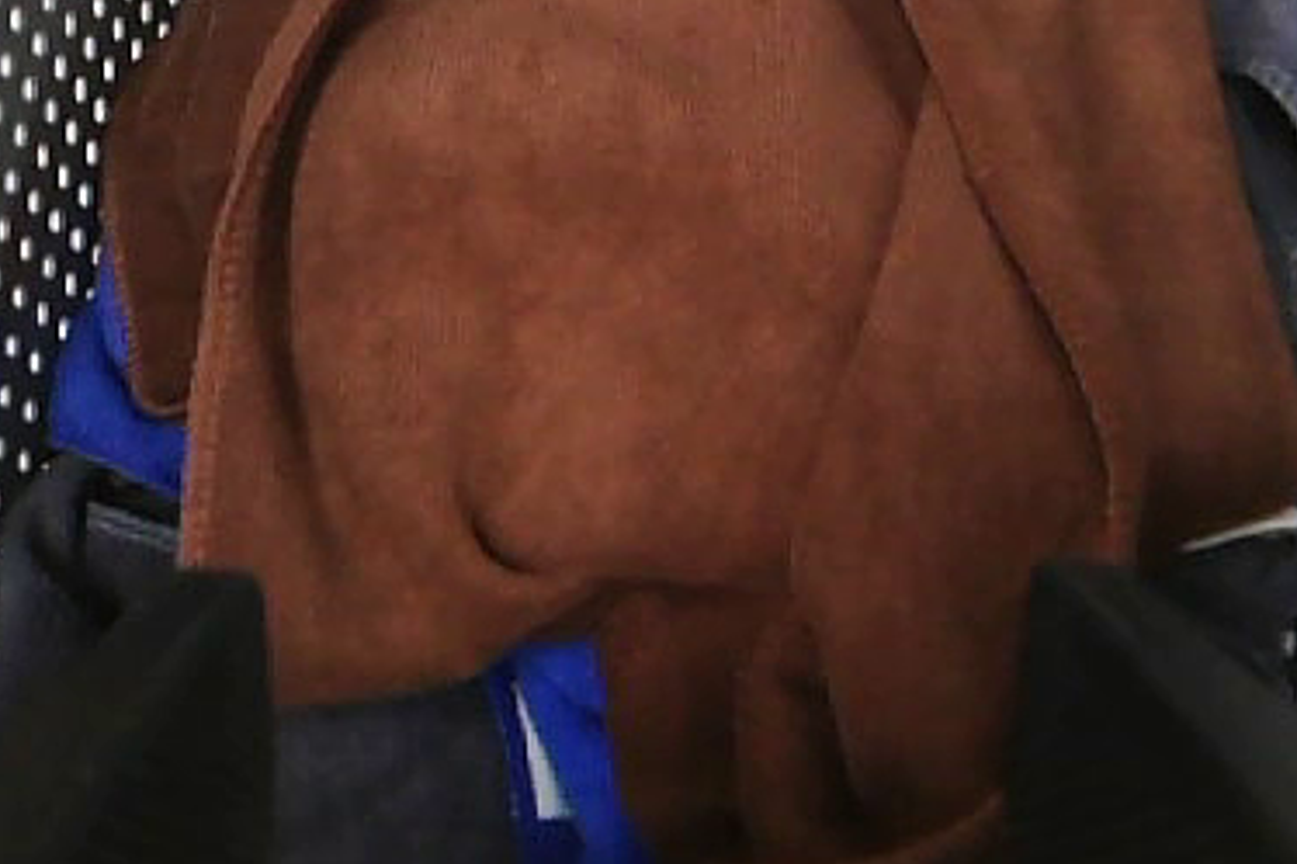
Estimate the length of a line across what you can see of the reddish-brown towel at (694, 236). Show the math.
True span ≈ 21.1 cm
Edges: (125, 317), (1237, 159)
Span in pixels = sqrt((1237 - 125)^2 + (317 - 159)^2) = 1123 px
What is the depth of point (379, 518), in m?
0.275
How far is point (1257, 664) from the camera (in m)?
0.282
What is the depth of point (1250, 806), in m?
0.086
